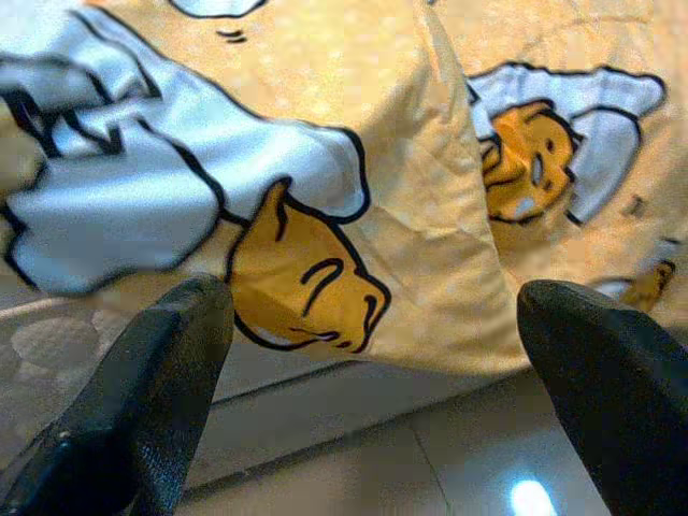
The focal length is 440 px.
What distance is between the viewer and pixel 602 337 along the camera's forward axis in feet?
0.242

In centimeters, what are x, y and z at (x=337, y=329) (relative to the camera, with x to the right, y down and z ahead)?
(-0.5, 5.3, 31.3)

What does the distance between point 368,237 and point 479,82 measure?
0.202 metres

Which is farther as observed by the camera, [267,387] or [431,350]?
[267,387]

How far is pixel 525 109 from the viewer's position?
0.400 metres

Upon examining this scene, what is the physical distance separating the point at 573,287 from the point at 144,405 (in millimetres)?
83

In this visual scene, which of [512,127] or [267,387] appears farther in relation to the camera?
[267,387]

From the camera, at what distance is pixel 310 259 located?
28.5cm

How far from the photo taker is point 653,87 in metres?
0.421

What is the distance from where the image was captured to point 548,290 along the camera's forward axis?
0.310 feet

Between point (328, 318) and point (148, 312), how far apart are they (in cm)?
23.0

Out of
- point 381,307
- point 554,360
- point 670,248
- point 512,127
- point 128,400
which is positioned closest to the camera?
point 128,400

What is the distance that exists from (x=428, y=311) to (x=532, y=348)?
0.815 feet

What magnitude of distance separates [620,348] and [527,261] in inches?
16.40

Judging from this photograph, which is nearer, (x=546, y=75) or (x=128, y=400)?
(x=128, y=400)

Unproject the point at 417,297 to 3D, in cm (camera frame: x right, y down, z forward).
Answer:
(5.7, 3.3, 34.0)

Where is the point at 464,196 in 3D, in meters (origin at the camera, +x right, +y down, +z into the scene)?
(0.095, -0.046, 0.344)

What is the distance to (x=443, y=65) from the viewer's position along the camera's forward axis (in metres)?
0.335

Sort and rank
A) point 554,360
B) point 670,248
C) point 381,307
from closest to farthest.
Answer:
point 554,360
point 381,307
point 670,248

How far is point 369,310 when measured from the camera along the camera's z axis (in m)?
0.324

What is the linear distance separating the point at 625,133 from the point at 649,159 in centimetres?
4.5

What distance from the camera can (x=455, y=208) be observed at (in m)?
0.338

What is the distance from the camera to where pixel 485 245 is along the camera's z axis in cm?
36.3
